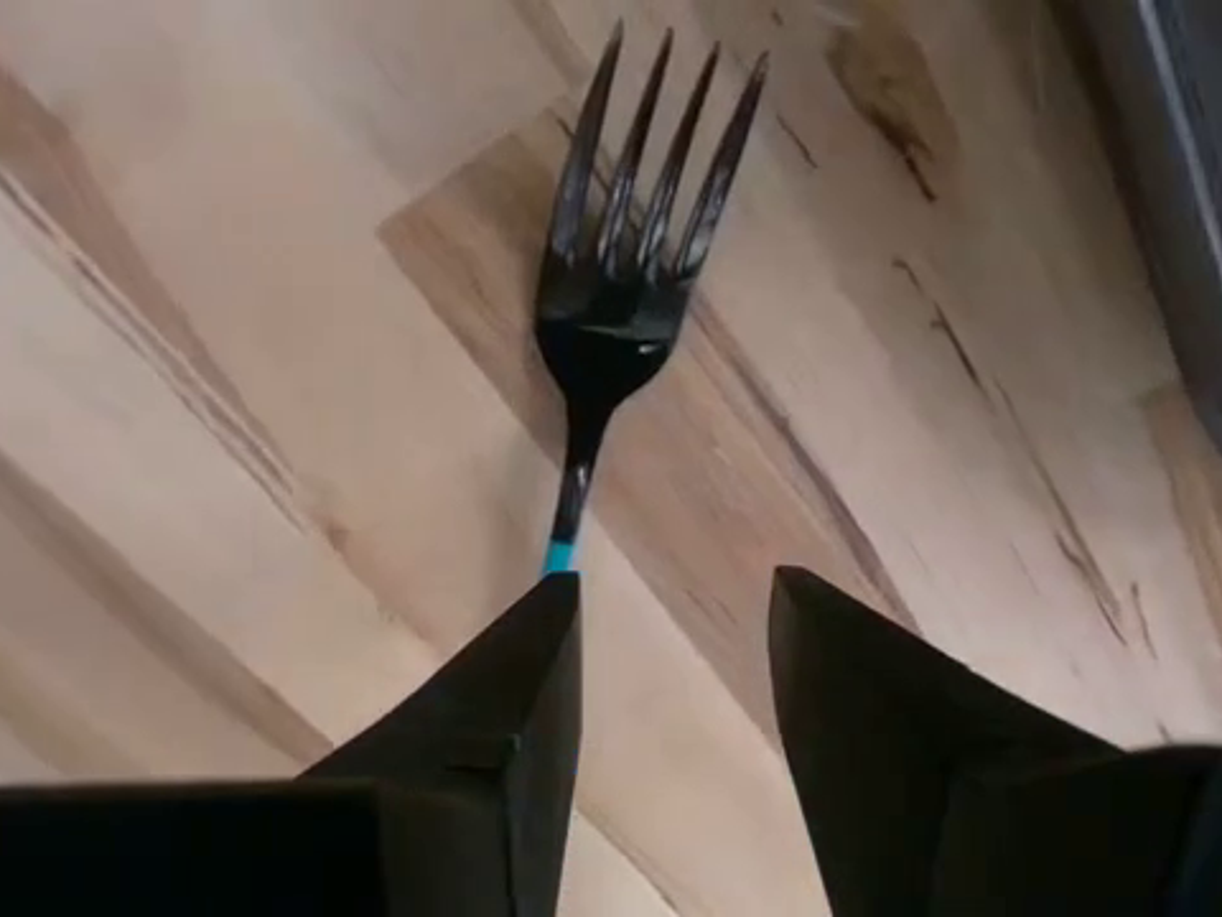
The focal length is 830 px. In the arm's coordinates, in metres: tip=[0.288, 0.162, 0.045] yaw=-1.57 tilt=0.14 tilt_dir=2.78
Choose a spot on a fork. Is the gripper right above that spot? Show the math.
Fork: at (617, 230)
Where the gripper would land: (662, 407)
Gap right in the image ~ -0.009 m
Gap up in the image ~ 0.035 m
Image right, in the arm's axes = (cos(yaw), sin(yaw)) = (cos(-1.57), sin(-1.57)) = (0.001, -1.000)
Image up, in the arm's axes = (-sin(yaw), cos(yaw)) = (1.000, 0.001)
Move = gap right * image right + gap up * image up = -0.009 * (0.001, -1.000) + 0.035 * (1.000, 0.001) = (0.035, 0.009) m
Target = tip + move = (0.288, 0.162) + (0.035, 0.009) = (0.323, 0.171) m
Length of the move = sqrt(0.035**2 + 0.009**2) = 0.036 m
Lined up (within 0.02 m)? 0.036 >= 0.02, so no
